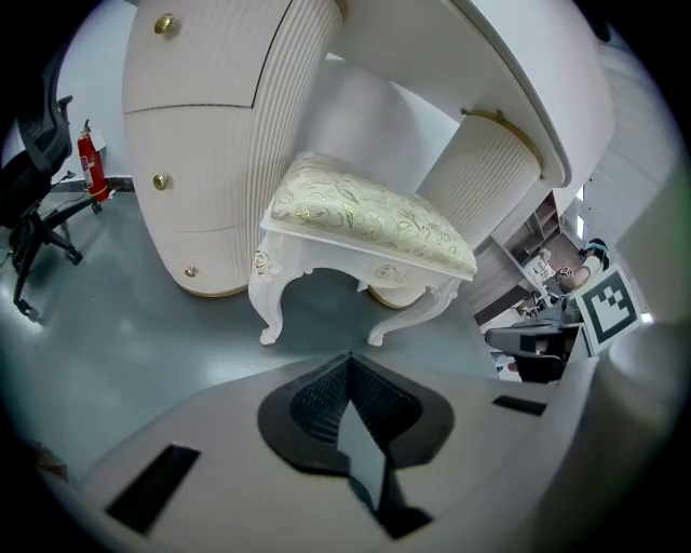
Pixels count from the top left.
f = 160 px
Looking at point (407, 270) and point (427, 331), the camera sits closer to point (407, 270).
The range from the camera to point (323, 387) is 0.079m.
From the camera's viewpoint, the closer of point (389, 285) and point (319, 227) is point (319, 227).
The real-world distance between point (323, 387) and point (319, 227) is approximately 0.124m.
